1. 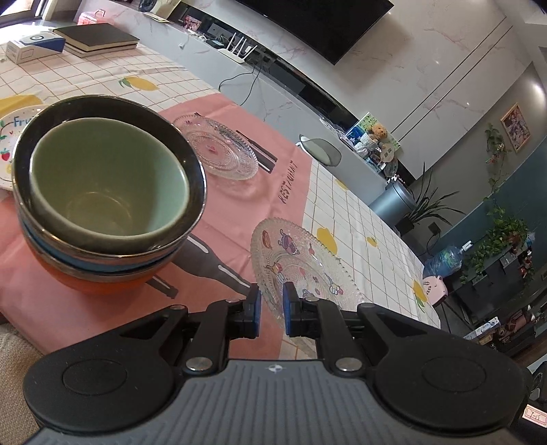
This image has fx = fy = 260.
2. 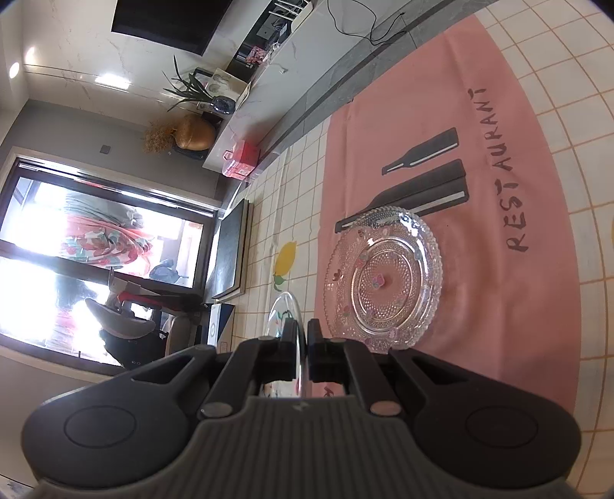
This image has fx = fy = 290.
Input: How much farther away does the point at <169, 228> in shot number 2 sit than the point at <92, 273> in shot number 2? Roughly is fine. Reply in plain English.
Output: 0.87 meters, approximately.
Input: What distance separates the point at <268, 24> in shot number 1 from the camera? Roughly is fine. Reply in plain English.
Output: The camera is 1.39 meters from the point at <268, 24> in shot number 1.
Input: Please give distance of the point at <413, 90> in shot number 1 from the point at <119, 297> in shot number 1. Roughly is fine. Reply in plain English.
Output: Roughly 2.10 meters in a straight line.
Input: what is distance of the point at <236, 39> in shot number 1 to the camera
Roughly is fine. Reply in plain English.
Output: It's roughly 1.45 meters from the lens.
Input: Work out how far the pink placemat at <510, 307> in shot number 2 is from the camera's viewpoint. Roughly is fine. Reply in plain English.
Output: I'd say 0.15 meters.
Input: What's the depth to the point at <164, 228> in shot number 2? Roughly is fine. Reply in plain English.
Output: 2.72 meters or so.
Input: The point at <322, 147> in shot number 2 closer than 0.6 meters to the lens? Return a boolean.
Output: true
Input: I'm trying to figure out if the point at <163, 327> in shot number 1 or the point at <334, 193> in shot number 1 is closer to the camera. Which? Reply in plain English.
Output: The nearer one is the point at <163, 327> in shot number 1.
